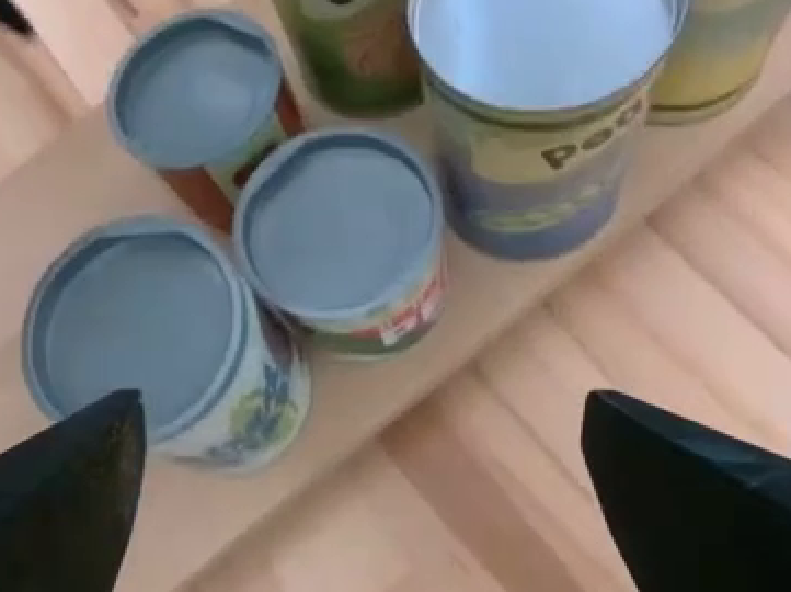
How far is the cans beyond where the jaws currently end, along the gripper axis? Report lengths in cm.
11.5
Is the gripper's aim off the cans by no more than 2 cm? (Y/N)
Y.
